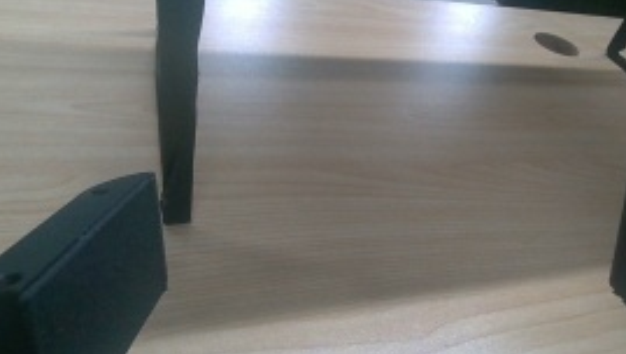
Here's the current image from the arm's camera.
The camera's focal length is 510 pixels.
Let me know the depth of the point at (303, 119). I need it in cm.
33.3 cm
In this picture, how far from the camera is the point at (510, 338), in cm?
23.5 cm
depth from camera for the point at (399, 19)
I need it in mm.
488 mm
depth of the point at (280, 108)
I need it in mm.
338 mm
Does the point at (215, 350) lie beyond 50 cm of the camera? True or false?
false
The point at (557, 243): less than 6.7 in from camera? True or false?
false
